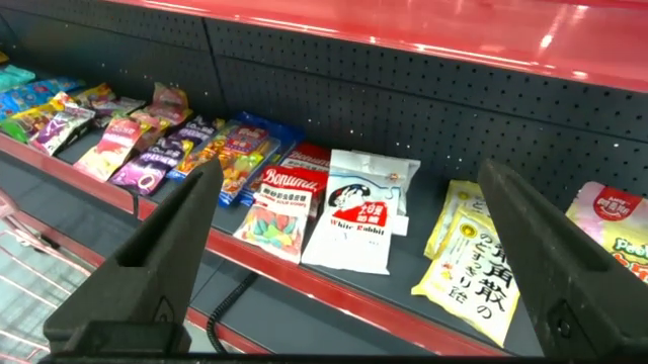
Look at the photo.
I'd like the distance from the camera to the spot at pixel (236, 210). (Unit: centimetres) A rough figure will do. Estimated at 61 centimetres.
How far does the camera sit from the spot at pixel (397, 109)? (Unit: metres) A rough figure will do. Approximately 0.61 metres.
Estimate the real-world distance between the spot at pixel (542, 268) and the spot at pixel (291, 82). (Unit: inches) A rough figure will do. I'd say 25 inches.
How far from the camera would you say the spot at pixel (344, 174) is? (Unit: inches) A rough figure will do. Estimated at 24 inches.
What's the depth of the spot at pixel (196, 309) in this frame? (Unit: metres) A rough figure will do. About 0.89 metres.
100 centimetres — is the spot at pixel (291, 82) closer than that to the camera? yep
